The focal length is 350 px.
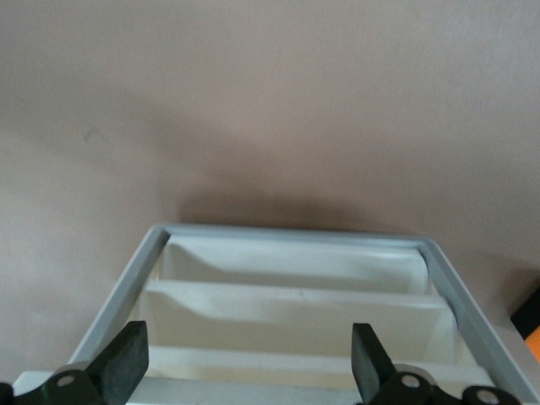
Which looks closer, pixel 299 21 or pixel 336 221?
pixel 299 21

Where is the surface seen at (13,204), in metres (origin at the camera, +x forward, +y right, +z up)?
(0.375, -0.279, -0.002)

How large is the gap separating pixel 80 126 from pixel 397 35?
0.947 feet

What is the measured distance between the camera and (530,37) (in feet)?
0.855

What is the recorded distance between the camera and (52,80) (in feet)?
1.014

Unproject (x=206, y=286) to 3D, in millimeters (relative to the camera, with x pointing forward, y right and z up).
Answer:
(287, -53, -70)

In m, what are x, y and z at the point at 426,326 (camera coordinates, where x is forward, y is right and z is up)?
(0.282, 0.129, -0.103)

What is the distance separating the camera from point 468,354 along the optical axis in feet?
0.819

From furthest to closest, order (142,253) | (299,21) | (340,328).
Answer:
(142,253) → (340,328) → (299,21)

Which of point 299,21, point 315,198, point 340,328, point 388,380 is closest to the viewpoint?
point 388,380

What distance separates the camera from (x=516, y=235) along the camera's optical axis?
0.338m

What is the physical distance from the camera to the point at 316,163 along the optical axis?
1.057ft

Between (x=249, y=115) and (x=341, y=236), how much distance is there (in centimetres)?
14.7

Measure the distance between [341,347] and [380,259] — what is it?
9.2 cm

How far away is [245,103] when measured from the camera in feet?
0.992

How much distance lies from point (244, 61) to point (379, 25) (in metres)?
0.108

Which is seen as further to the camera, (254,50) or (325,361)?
(254,50)

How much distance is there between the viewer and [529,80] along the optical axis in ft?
0.899

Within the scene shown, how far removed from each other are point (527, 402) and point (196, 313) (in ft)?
0.775

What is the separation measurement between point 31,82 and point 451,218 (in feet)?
1.346

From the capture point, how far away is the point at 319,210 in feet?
1.133

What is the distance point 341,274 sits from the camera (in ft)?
1.150

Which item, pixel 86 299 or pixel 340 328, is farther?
pixel 86 299
